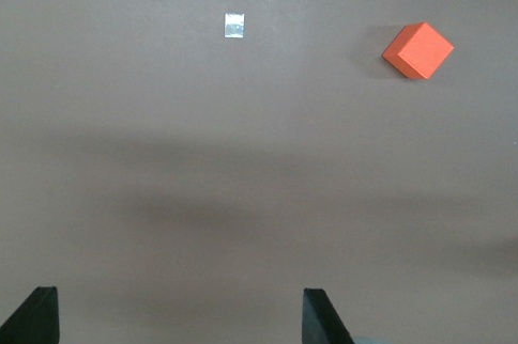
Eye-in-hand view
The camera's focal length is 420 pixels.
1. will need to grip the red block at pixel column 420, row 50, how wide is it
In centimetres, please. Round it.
About 6 centimetres, judging by the image.
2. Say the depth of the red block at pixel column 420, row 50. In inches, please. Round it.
The camera is 19 inches from the red block at pixel column 420, row 50.
